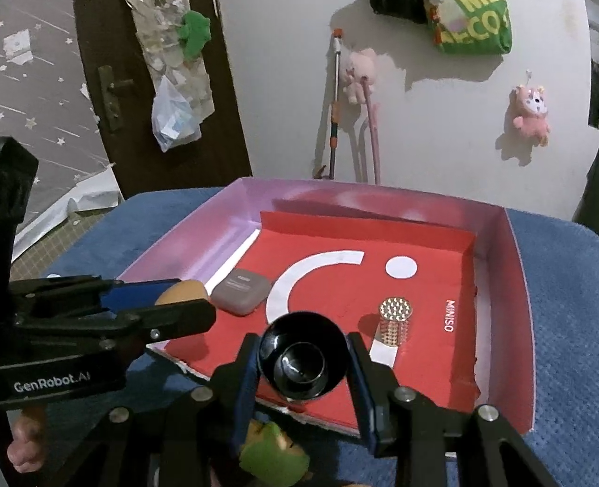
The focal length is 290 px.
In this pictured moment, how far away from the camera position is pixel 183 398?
0.071 meters

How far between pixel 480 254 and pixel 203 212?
311 millimetres

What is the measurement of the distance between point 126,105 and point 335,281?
103.7 cm

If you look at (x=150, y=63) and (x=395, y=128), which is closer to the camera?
(x=150, y=63)

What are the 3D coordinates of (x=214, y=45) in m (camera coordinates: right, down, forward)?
(-0.424, -1.012, 1.146)

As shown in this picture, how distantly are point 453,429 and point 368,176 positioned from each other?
140.7 centimetres

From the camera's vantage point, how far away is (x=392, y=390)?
0.077 meters

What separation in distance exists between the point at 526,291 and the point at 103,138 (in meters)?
1.122

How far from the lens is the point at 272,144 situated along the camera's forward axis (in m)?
1.509

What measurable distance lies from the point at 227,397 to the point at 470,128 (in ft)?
4.355

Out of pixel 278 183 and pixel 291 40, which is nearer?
pixel 278 183

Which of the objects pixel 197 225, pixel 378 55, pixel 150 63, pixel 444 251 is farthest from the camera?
pixel 378 55

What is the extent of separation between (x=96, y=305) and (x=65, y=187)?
0.808 m

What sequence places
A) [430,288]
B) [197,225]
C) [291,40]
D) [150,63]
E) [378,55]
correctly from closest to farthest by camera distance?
[430,288] → [197,225] → [150,63] → [378,55] → [291,40]

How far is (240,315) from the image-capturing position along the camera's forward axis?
0.840 feet

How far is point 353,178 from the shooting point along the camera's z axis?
1.423 meters

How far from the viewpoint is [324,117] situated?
1298 mm

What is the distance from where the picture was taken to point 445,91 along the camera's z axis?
0.971m

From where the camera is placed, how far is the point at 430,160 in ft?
3.886

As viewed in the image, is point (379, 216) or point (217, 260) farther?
point (217, 260)

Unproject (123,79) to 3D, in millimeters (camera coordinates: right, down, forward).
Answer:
(-647, -626, 787)

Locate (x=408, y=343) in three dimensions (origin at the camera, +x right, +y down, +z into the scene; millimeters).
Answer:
(87, 78, 206)

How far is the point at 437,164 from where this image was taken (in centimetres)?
118.0
